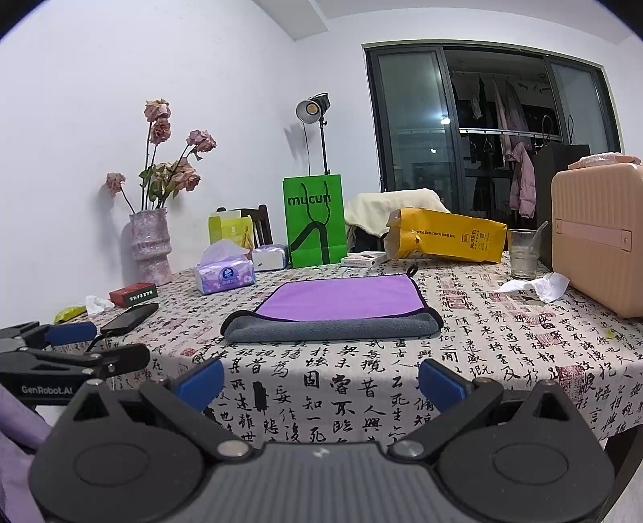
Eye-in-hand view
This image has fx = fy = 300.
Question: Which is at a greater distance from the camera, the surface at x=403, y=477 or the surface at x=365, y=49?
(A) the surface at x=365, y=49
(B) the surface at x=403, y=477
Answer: (A) the surface at x=365, y=49

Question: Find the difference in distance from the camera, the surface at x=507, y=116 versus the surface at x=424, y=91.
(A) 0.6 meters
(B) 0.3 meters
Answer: (A) 0.6 meters

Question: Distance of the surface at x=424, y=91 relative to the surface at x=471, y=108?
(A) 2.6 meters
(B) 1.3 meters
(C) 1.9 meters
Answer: (B) 1.3 meters

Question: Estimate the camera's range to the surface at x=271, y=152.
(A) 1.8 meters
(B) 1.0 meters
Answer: (A) 1.8 meters

